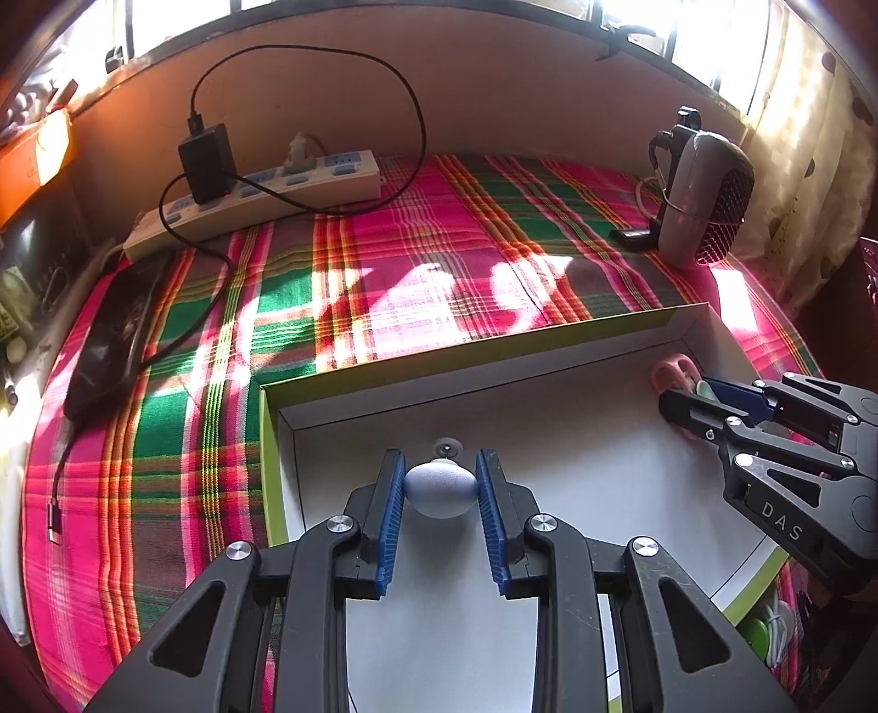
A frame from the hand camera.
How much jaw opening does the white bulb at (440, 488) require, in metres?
0.024 m.

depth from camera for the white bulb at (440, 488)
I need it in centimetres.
10.4 cm.

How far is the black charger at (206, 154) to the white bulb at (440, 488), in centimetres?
30.7 cm.

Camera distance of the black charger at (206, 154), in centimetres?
18.9 cm.

